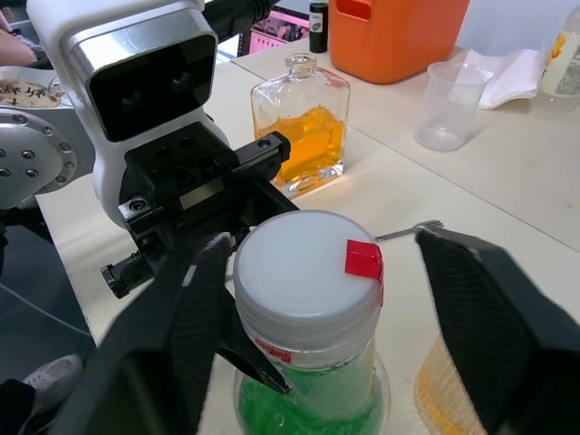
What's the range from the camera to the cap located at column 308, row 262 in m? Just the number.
0.095
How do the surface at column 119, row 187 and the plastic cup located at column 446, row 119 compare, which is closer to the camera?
surface at column 119, row 187
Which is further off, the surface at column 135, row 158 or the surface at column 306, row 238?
surface at column 135, row 158
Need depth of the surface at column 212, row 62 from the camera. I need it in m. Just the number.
0.116
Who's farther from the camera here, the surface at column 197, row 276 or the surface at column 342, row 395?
surface at column 342, row 395
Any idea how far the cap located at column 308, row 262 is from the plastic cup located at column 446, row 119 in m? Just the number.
0.415
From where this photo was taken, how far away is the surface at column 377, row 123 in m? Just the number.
0.516
